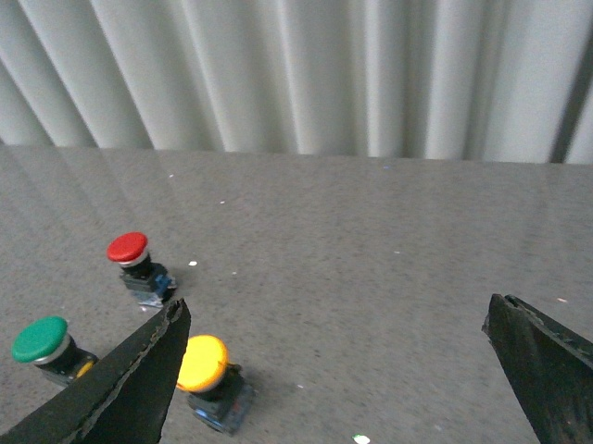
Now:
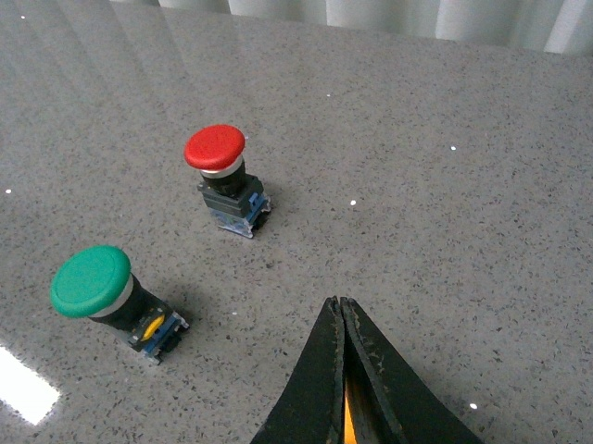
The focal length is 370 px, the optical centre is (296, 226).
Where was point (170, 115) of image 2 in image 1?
[104, 229]
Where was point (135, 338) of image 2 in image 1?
[71, 377]
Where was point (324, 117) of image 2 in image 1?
[218, 217]
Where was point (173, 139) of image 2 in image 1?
[106, 247]
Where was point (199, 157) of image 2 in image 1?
[117, 254]
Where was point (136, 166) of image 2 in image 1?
[76, 270]
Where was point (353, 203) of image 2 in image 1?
[234, 273]
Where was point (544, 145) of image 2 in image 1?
[360, 218]
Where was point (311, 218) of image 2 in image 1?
[205, 288]
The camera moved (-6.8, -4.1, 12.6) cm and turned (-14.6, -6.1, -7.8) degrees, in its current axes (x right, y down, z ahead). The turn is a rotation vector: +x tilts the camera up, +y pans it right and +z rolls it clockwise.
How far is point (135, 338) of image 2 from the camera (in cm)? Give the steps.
Same point in image 1: (71, 377)
Lens distortion: small
Corrected for the turn = (71, 377) rotated by (14.6, 6.1, 7.8) degrees = (122, 245)
Shift in y = 245 - 338 = -93 px
Pixels from centre = 245 - 226 = 19 px
Depth = (focal length · move down - pixels from centre · move ahead) / shift = (370 · (-4.1) - 19 · 12.6) / (-93) = (-1517 - 239.4) / (-93) = -1756.4 / (-93) = 18.9 cm
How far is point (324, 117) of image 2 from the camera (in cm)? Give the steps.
Same point in image 1: (218, 217)
Lens distortion: small
Corrected for the turn = (218, 217) rotated by (14.6, 6.1, 7.8) degrees = (265, 113)
Shift in x = 265 - 324 = -59 px
Pixels from centre = 265 - 296 = -31 px
Depth = (focal length · move right - pixels from centre · move ahead) / shift = (370 · (-6.8) - (-31) · 12.6) / (-59) = (-2516 - (-390.6)) / (-59) = -2125.4 / (-59) = 36.0 cm
